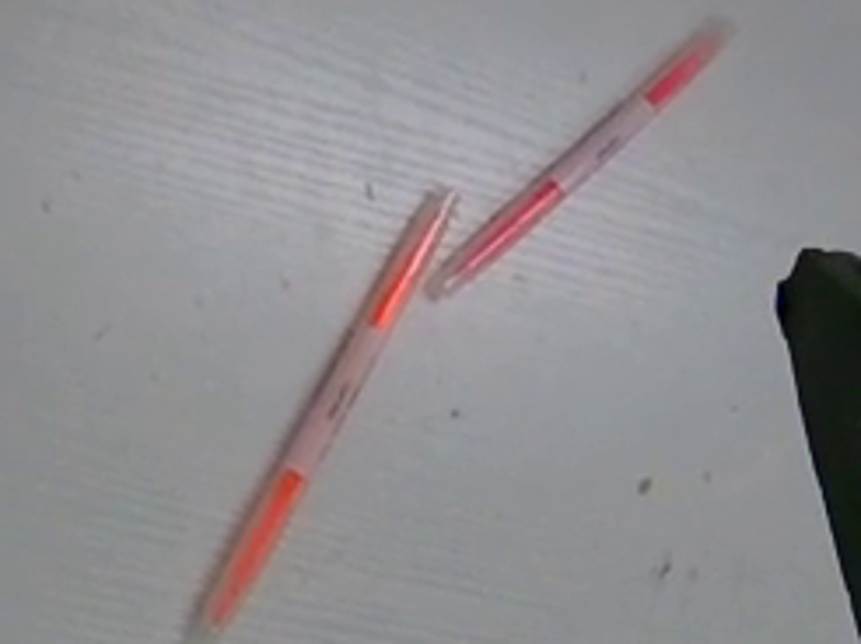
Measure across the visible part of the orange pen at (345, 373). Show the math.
Physical size: about 15.1 cm
Endpoints: (200, 643), (445, 191)
Apparent size = sqrt((445 - 200)^2 + (643 - 191)^2) = 514 px
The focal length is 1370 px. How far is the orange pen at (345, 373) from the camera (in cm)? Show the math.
Depth = focal length * physical size / apparent size = 1370 * 15.1 / 514 = 40.2 cm
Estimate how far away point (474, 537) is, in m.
0.413
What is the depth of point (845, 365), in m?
0.133
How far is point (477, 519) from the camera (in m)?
0.415
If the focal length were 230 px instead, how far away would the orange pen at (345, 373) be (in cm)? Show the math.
Depth = focal length * physical size / apparent size = 230 * 15.1 / 514 = 6.8 cm
